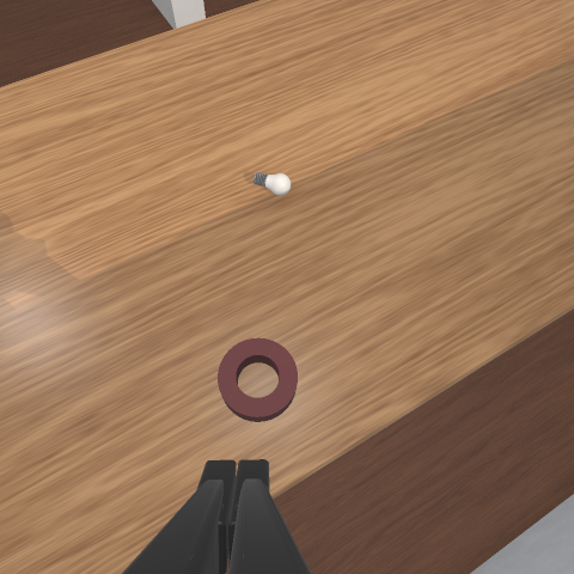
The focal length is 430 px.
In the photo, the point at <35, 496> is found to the left of the gripper.
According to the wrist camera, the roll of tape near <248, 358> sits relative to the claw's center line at 1.1 cm up.
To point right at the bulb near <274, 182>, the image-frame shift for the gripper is up.
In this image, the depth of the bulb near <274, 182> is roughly 40.2 cm.
